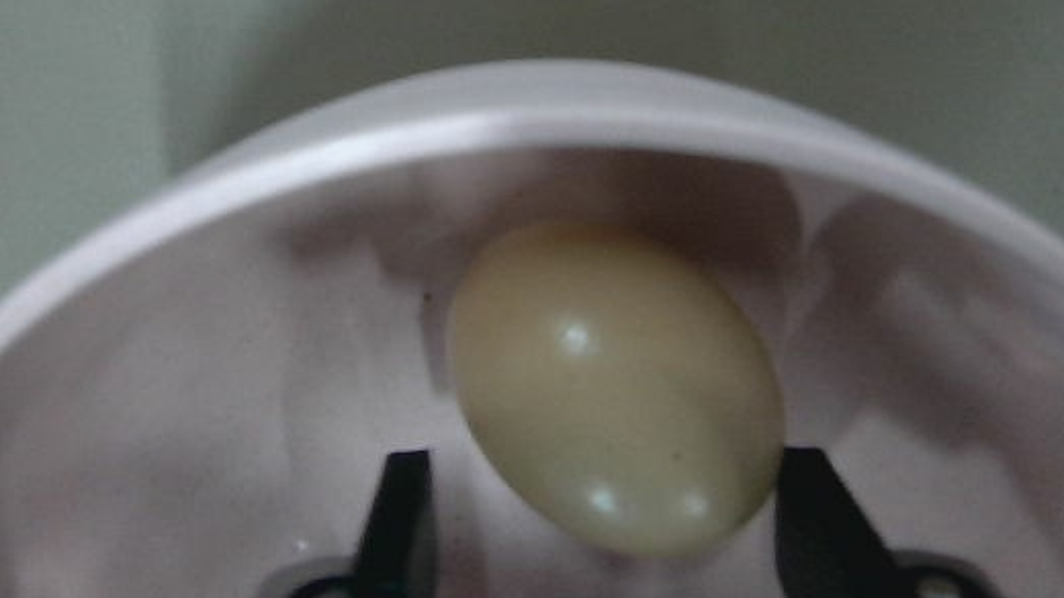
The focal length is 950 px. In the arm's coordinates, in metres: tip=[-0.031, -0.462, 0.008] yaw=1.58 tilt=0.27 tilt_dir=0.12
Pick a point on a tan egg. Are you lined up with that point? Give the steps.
Tan egg: pixel (612, 388)
Going straight down, the gripper lands at: (591, 435)
Gap right in the image ≈ -0.001 m
Gap up in the image ≈ 0.040 m
Image right, in the arm's axes = (cos(yaw), sin(yaw)) = (cos(1.58), sin(1.58)) = (-0.009, 1.000)
Image up, in the arm's axes = (-sin(yaw), cos(yaw)) = (-1.000, -0.009)
Move = gap right × image right + gap up × image up = -0.001 × (-0.009, 1.000) + 0.040 × (-1.000, -0.009) = (-0.040, -0.001) m
New position = tip + move = (-0.031, -0.462) + (-0.040, -0.001) = (-0.071, -0.463) m
Distance to move = √((-0.040)² + (-0.001)²) = 0.040 m
Lined up (within 0.02 m)? 0.040 ≥ 0.02, so no
